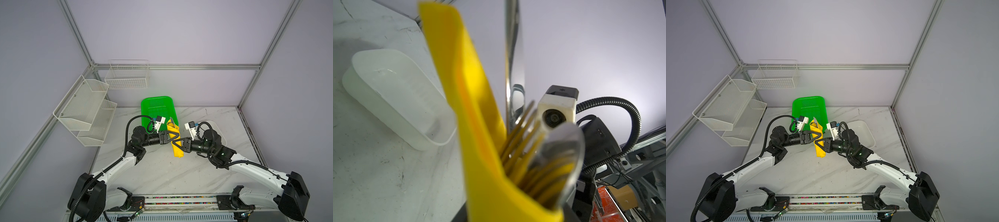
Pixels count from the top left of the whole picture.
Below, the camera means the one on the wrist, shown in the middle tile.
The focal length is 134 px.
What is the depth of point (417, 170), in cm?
32.6
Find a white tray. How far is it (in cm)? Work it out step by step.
Location: (392, 82)
Endpoints: (381, 121), (423, 72)
Size in pixels = √((423 - 381)² + (121 - 72)²) = 65 px
Actual size ≈ 16.6 cm
Distance = focal length × actual size / size in pixels = 134 × 16.6 / 65 = 34.2 cm
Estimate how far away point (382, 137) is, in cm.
29.1
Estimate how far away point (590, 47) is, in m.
0.62
